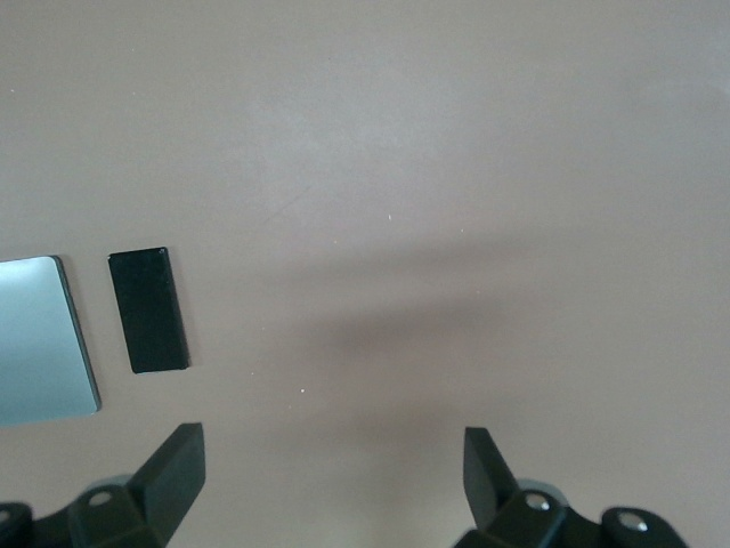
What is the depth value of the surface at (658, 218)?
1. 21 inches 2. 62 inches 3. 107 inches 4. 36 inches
1. 21 inches
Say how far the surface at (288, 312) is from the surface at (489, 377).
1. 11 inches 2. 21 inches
1. 11 inches
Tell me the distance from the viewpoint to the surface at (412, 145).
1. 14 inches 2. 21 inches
2. 21 inches
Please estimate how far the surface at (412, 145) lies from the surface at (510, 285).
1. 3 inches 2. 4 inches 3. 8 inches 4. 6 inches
3. 8 inches
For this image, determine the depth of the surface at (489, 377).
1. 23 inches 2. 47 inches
1. 23 inches
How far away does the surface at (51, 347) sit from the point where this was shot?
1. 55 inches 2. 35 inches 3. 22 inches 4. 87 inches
3. 22 inches
